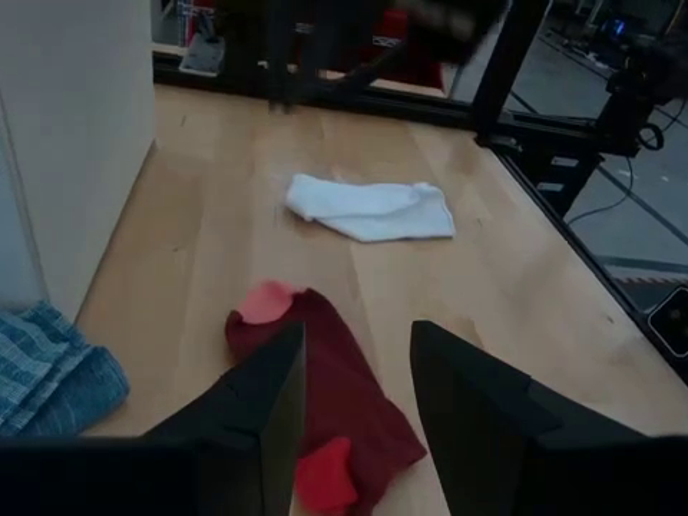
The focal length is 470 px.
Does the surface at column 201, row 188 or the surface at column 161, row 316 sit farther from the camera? The surface at column 201, row 188 is the farther one.
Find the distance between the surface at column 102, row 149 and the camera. Around 30.6 cm.
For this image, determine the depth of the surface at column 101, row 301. About 30.2 cm.
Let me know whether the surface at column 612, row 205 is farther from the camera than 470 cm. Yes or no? No.
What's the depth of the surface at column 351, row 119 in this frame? 65.8 cm.
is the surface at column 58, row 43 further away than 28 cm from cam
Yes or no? No.
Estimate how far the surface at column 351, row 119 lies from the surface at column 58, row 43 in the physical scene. Close to 47.6 cm.
